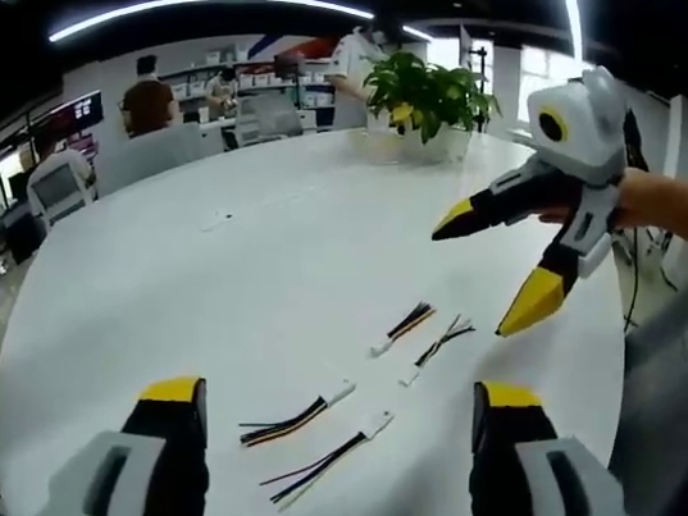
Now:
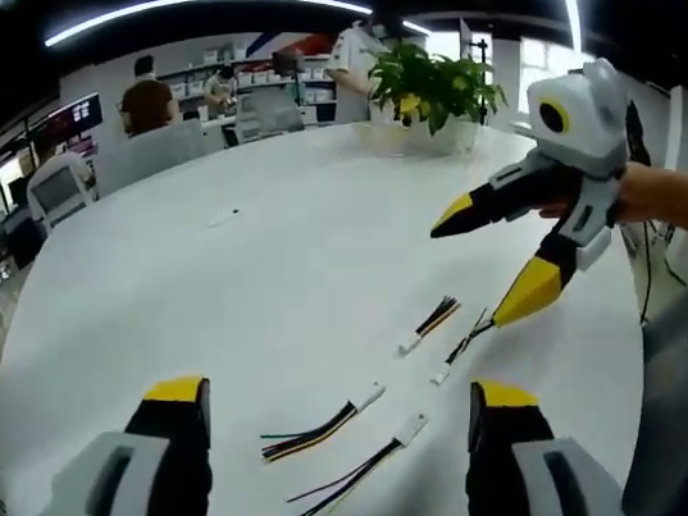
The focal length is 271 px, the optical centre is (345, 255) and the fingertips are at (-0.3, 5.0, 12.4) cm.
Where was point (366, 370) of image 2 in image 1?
[338, 368]
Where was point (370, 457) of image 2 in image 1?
[337, 448]
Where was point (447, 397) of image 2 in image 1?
[416, 397]
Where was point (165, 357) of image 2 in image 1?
[159, 353]
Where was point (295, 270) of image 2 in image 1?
[284, 273]
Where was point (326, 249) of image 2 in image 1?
[315, 253]
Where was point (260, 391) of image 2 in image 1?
[243, 383]
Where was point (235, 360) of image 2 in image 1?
[223, 355]
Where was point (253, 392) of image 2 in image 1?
[236, 384]
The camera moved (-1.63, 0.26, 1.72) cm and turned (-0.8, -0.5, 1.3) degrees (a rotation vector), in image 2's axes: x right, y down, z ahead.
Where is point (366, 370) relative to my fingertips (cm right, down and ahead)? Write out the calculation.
Same point in image 1: (338, 368)
Lens distortion: too large to triangulate
Estimated depth: about 18.4 cm
Right of the camera: about 1.5 cm
Down from the camera: about 8.4 cm
Offset = (right, down, depth) - fingertips = (1.5, 8.4, 18.4) - (-0.3, 5.0, 12.4) = (1.8, 3.4, 6.0) cm
Between the fingers? no
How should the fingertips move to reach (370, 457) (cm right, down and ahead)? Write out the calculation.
Same point in image 1: (337, 448)
Lens distortion: too large to triangulate
Estimated depth: about 13.0 cm
Right of the camera: about 1.6 cm
Down from the camera: about 12.3 cm
Offset = (right, down, depth) - fingertips = (1.6, 12.3, 13.0) - (-0.3, 5.0, 12.4) = (1.9, 7.3, 0.6) cm
Between the fingers? no
